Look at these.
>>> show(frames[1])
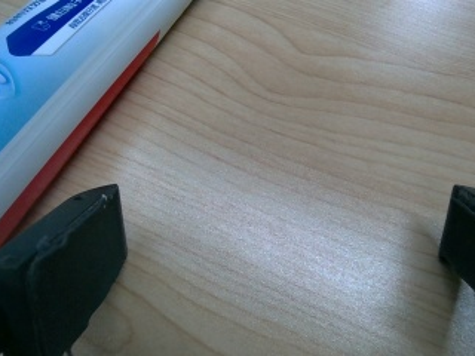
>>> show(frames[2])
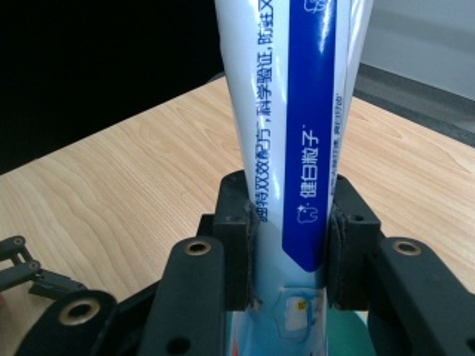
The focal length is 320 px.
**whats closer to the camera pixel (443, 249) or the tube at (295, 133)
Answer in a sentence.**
Between pixel (443, 249) and the tube at (295, 133), the one that comes first in depth is the tube at (295, 133).

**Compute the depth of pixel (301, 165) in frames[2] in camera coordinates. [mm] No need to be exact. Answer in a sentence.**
The camera is separated from pixel (301, 165) in frames[2] by 74 mm.

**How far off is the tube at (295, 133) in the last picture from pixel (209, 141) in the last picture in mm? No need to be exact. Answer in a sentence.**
The estimated distance from the tube at (295, 133) in the last picture to pixel (209, 141) in the last picture is 345 mm.

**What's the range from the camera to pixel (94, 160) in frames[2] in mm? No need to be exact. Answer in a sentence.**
Measured from the camera, pixel (94, 160) in frames[2] is 404 mm away.

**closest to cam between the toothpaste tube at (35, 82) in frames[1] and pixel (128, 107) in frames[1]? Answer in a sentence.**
Comparing how far the toothpaste tube at (35, 82) in frames[1] and pixel (128, 107) in frames[1] are from the camera, the nearer is the toothpaste tube at (35, 82) in frames[1].

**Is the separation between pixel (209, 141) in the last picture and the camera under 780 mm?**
yes

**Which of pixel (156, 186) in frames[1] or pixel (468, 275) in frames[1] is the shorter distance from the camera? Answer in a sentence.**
Looking at pixel (156, 186) in frames[1] and pixel (468, 275) in frames[1], what sits nearer the lens is pixel (468, 275) in frames[1].

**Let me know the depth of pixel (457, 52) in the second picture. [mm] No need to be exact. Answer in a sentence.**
Pixel (457, 52) in the second picture is at a depth of 1288 mm.

